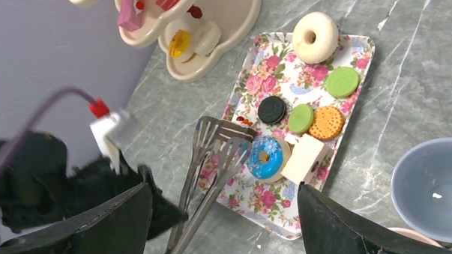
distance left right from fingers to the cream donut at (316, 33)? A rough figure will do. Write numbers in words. Right by five inches.
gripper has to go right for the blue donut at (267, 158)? Yes.
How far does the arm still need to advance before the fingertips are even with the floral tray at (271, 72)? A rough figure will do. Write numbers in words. Thirteen inches.
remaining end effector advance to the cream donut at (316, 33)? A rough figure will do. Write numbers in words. Twelve inches.
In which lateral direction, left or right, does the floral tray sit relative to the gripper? Right.
